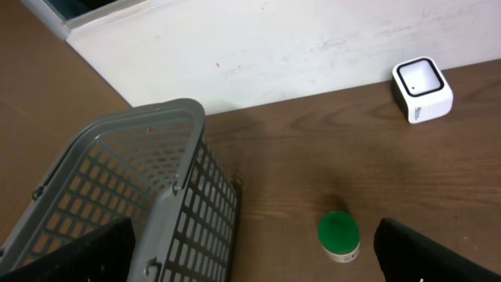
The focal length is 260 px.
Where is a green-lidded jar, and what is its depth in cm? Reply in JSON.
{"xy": [338, 227], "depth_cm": 41.6}
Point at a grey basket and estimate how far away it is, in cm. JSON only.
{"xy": [136, 169], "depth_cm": 57.8}
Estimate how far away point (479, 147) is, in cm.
48.8
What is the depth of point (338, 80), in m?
0.673
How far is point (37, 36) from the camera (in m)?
0.590
